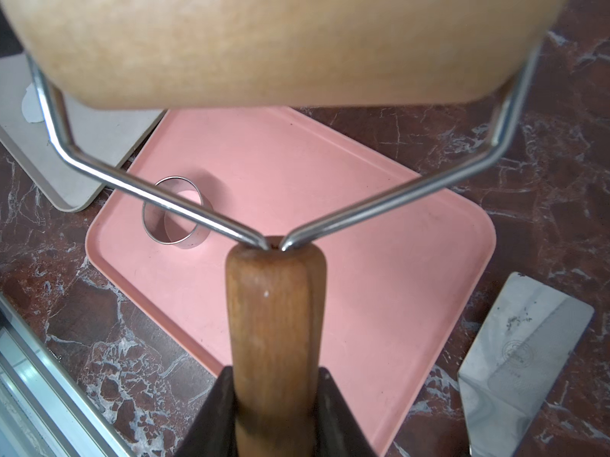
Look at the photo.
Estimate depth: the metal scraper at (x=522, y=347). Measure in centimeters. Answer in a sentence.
The camera sees the metal scraper at (x=522, y=347) at a depth of 24.8 cm.

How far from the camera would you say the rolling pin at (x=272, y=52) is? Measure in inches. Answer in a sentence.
In camera coordinates, the rolling pin at (x=272, y=52) has a depth of 1.7 in.

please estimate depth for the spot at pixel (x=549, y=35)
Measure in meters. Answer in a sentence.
The z-distance from the camera to the spot at pixel (x=549, y=35) is 0.312 m.

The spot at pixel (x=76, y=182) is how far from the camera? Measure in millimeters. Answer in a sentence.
Looking through the camera, the spot at pixel (x=76, y=182) is about 306 mm away.

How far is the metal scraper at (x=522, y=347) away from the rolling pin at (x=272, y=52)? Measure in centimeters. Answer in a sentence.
Between the metal scraper at (x=522, y=347) and the rolling pin at (x=272, y=52), the distance is 30.6 cm.

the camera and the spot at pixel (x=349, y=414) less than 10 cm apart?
Yes

